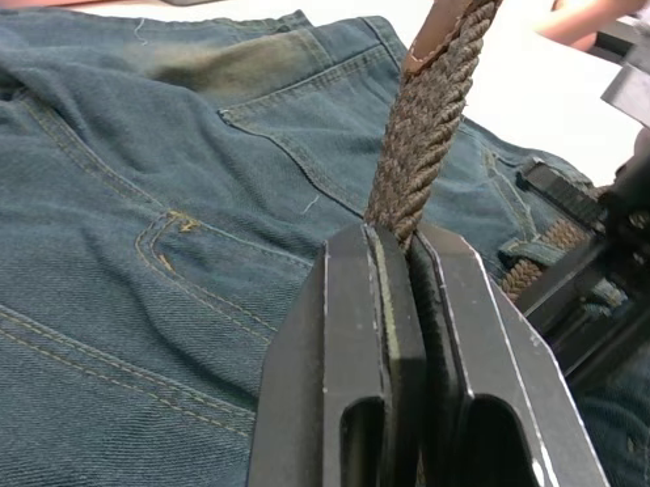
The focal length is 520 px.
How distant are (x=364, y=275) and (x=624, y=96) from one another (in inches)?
3.45

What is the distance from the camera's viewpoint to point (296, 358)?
2.46 inches

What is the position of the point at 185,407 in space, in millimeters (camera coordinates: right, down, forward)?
(-47, 55, 176)

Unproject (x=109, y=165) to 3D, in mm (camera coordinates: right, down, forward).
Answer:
(-113, -41, 277)

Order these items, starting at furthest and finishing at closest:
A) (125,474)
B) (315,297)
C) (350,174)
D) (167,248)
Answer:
(350,174) > (167,248) > (125,474) > (315,297)

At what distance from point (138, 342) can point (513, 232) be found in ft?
0.678

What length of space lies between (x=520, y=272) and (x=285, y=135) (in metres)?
0.166

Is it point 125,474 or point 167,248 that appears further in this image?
point 167,248

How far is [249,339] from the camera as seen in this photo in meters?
0.198

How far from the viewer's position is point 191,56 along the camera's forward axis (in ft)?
1.156

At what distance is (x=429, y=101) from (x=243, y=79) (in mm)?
295

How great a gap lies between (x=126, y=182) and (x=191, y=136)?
0.055 metres

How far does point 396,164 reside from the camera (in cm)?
9.7

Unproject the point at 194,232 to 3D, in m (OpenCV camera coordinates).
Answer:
(-0.061, -0.005, 0.245)

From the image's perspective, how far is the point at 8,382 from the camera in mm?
175

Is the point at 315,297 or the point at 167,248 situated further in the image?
the point at 167,248

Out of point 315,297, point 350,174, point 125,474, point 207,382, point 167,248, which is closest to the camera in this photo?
point 315,297

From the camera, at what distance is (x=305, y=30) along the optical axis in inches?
15.47

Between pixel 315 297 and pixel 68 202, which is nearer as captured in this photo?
pixel 315 297

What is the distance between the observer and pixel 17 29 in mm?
387

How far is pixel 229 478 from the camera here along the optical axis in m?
0.158

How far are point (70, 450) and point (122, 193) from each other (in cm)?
13.9

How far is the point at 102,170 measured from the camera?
10.75 inches
